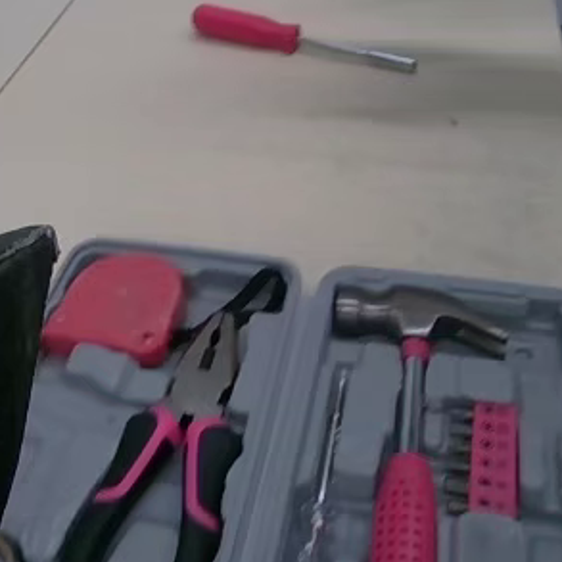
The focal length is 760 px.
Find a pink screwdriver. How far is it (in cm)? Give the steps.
Location: (225, 23)
Edges: (192, 17), (417, 65)
Apparent size = sqrt((417 - 192)^2 + (65 - 17)^2) = 230 px
Actual size: about 16.3 cm
Depth = focal length * actual size / apparent size = 760 * 16.3 / 230 = 53.9 cm
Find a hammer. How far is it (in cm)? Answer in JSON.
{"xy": [409, 315], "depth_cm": 32.6}
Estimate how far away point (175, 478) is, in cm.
28.4
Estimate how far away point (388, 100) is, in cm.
47.9
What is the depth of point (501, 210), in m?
0.395
